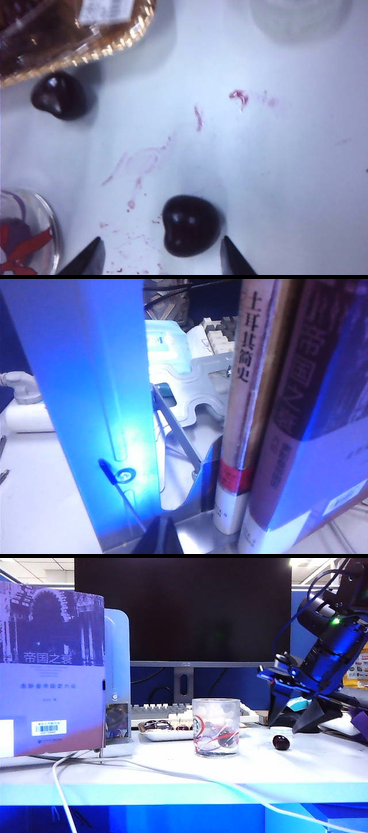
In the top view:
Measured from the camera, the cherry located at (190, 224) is 0.117 m away.
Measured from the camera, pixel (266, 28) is 0.140 m away.
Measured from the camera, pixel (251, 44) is 0.142 m away.
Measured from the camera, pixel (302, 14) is 0.135 m away.
